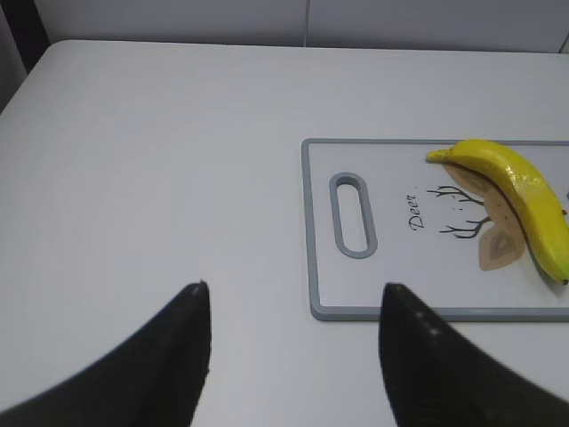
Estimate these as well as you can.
<question>what is distance of the point at (383, 66) to the camera
A) 325 millimetres
B) 645 millimetres
C) 1278 millimetres</question>
<answer>B</answer>
<question>Between the point at (362, 245) and the point at (322, 58), what's closest to the camera?
A) the point at (322, 58)
B) the point at (362, 245)</question>
<answer>B</answer>
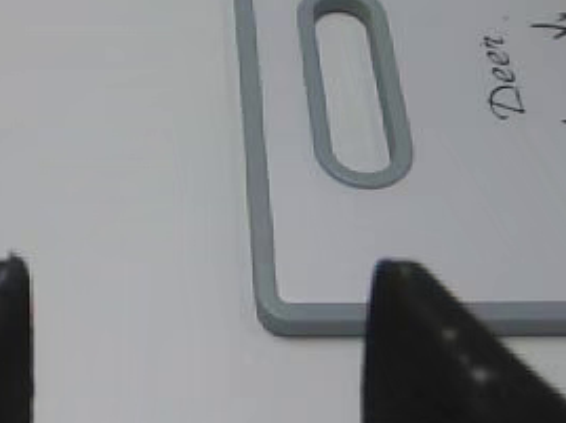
<question>what is distance of the point at (358, 257) to the camera
A) 887 millimetres
B) 400 millimetres
C) 1322 millimetres
D) 596 millimetres</question>
<answer>B</answer>
<question>Between the point at (127, 104) and the point at (478, 346), what's closest to the camera?
A) the point at (478, 346)
B) the point at (127, 104)</question>
<answer>A</answer>
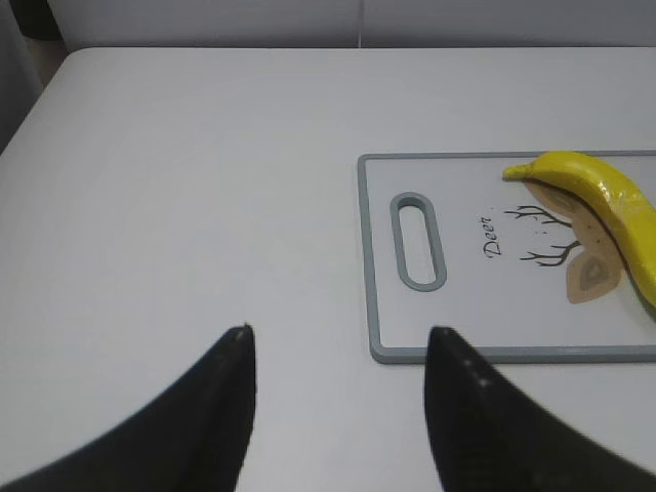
<question>what is distance of the point at (631, 18) to the camera
A) 648 millimetres
B) 390 millimetres</question>
<answer>A</answer>
<question>Between the point at (351, 311) and the point at (542, 151), what's closest to the camera?
A) the point at (542, 151)
B) the point at (351, 311)</question>
<answer>B</answer>
